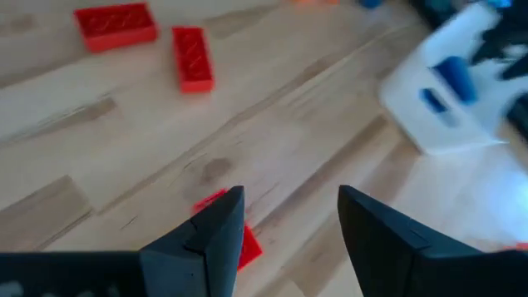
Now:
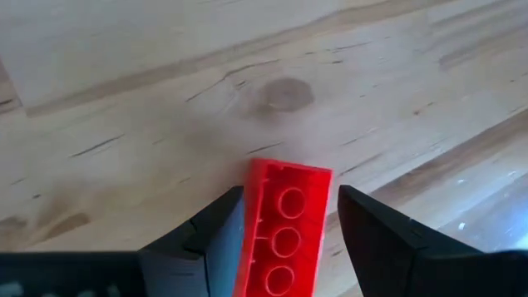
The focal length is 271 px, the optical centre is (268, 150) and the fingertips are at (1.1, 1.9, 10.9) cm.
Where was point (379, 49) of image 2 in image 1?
[259, 128]
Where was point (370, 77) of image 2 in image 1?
[259, 144]
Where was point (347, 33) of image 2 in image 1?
[239, 127]
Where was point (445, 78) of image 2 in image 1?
[305, 130]
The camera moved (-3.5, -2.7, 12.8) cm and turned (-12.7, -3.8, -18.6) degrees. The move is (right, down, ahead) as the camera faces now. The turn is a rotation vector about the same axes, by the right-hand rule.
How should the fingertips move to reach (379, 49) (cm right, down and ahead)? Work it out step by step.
Match in image 1: (259, 128)
Lens distortion: small
Corrected for the turn = (259, 128) rotated by (12.7, 3.8, 18.6) degrees = (295, 68)
Disparity in x = 295 - 379 = -84 px
Pixels from centre = 295 - 268 = 27 px
Depth = (focal length * move right - pixels from centre * move ahead) / disparity = (271 * (-3.5) - 27 * 12.8) / (-84) = (-948.5 - 345.6) / (-84) = -1294.1 / (-84) = 15.4 cm
Right of the camera = (x - centre x) * depth / focal length = (379 - 268) * 15.4 / 271 = 6.3 cm
Down from the camera = (y - centre y) * depth / focal length = (49 - 150) * 15.4 / 271 = -5.7 cm
From the fingertips = (right, down, depth) - fingertips = (6.3, -5.7, 15.4) - (1.1, 1.9, 10.9) = (5.2, -7.6, 4.5) cm
If I closed now, would that point be between the fingertips? no
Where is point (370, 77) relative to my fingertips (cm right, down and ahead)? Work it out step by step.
Match in image 1: (259, 144)
Lens distortion: small
Corrected for the turn = (259, 144) rotated by (12.7, 3.8, 18.6) degrees = (289, 84)
Disparity in x = 289 - 370 = -81 px
Pixels from centre = 289 - 268 = 21 px
Depth = (focal length * move right - pixels from centre * move ahead) / disparity = (271 * (-3.5) - 21 * 12.8) / (-81) = (-948.5 - 268.8) / (-81) = -1217.3 / (-81) = 15.0 cm
Right of the camera = (x - centre x) * depth / focal length = (370 - 268) * 15.0 / 271 = 5.6 cm
Down from the camera = (y - centre y) * depth / focal length = (77 - 150) * 15.0 / 271 = -4.0 cm
From the fingertips = (right, down, depth) - fingertips = (5.6, -4.0, 15.0) - (1.1, 1.9, 10.9) = (4.5, -5.9, 4.1) cm
If I closed now, would that point be between the fingertips? no
